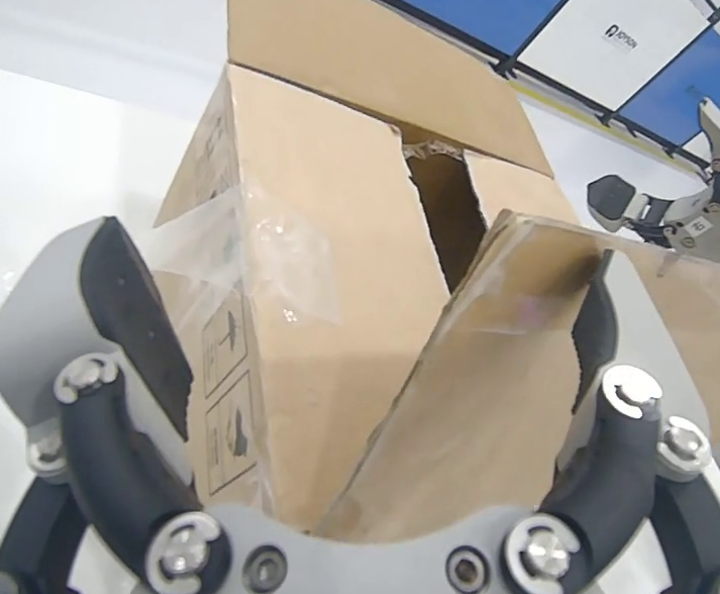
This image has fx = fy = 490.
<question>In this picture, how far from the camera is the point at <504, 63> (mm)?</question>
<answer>Approximately 3038 mm.</answer>
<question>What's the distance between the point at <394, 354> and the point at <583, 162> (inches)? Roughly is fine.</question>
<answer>Approximately 135 in.</answer>
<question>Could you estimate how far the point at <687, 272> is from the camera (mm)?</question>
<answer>Approximately 175 mm.</answer>
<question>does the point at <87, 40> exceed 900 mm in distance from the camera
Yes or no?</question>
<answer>Yes.</answer>
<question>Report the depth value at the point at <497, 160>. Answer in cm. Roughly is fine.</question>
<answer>Approximately 38 cm.</answer>
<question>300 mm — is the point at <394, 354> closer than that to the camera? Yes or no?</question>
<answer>Yes.</answer>
